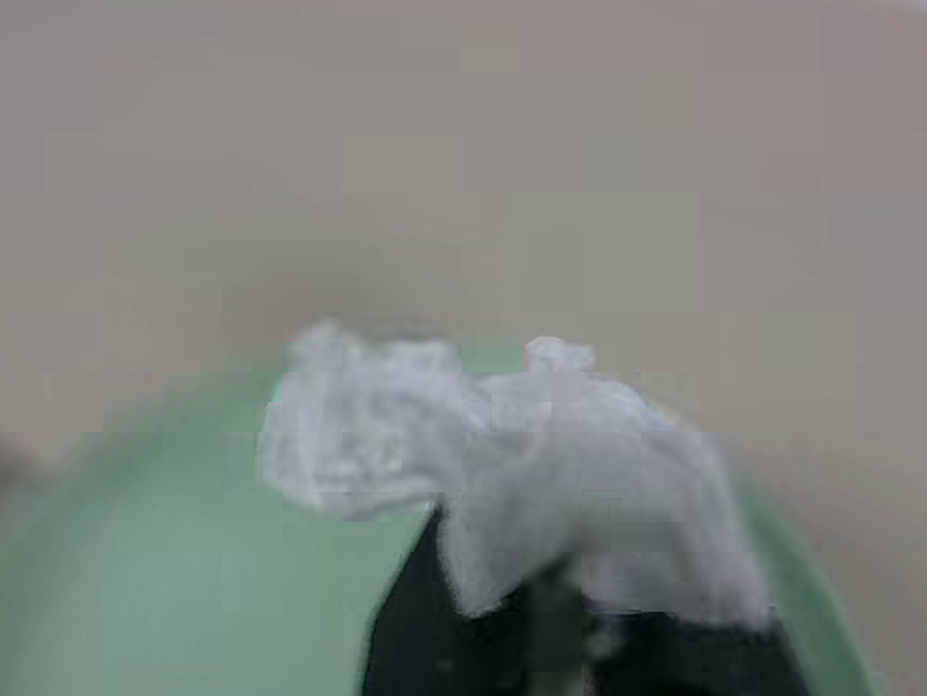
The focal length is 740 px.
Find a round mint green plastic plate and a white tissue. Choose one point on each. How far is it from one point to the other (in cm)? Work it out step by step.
Round mint green plastic plate: at (128, 672), depth ≈ 16.5 cm
White tissue: at (550, 463), depth ≈ 7.3 cm
Gap across the image ≈ 9.9 cm
Depth gap = 16.5 - 7.3 = 9.2 cm
Total distance = sqrt(gap across the image^2 + depth gap^2) = sqrt(9.9^2 + 9.2^2) = 13.5 cm
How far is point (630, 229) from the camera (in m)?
0.260
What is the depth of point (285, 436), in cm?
8.3
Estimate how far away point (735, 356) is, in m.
0.225
